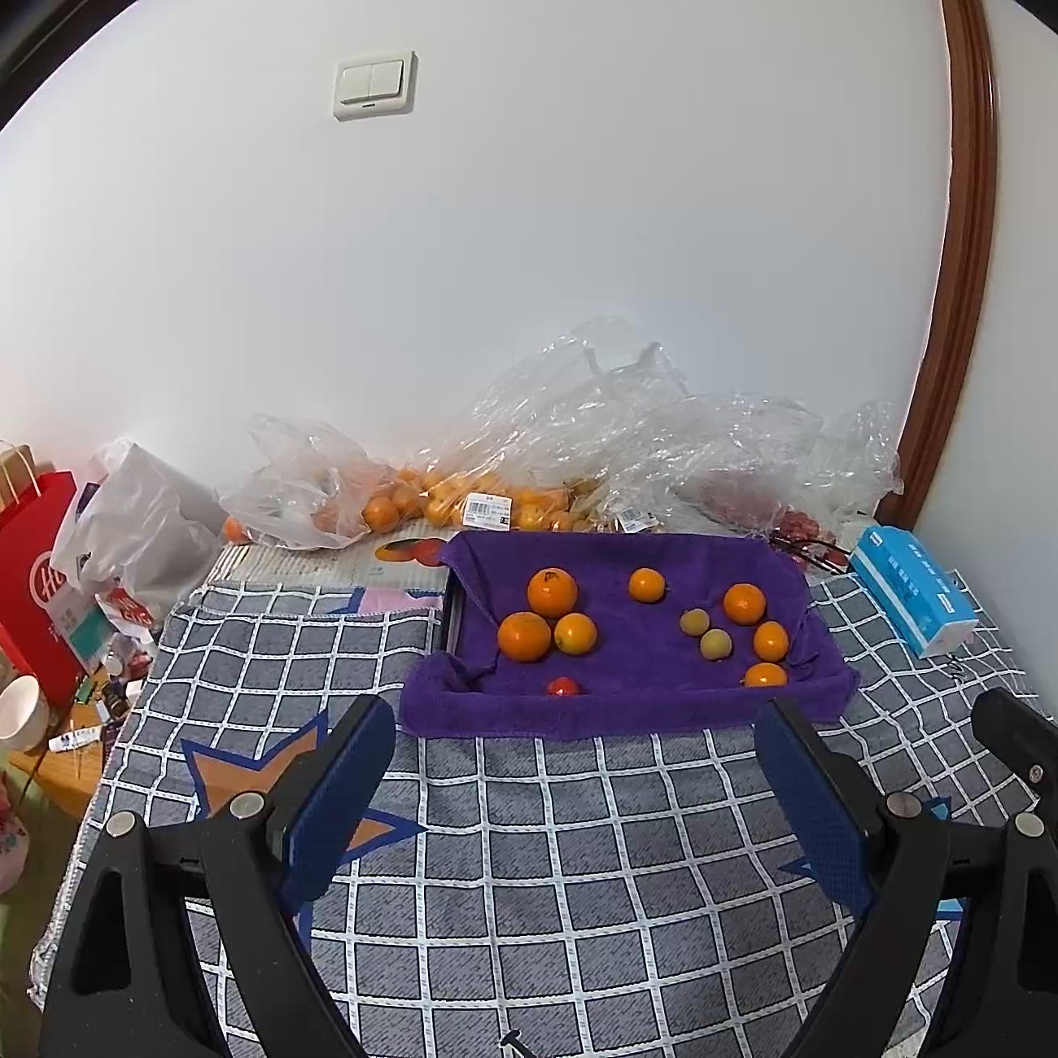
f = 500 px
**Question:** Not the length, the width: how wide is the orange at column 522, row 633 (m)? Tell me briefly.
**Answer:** I'd put it at 0.042 meters.

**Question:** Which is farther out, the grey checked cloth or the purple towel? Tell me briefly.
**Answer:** The purple towel sits farther back.

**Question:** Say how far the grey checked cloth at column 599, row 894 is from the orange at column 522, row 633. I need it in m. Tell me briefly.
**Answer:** Close to 0.203 meters.

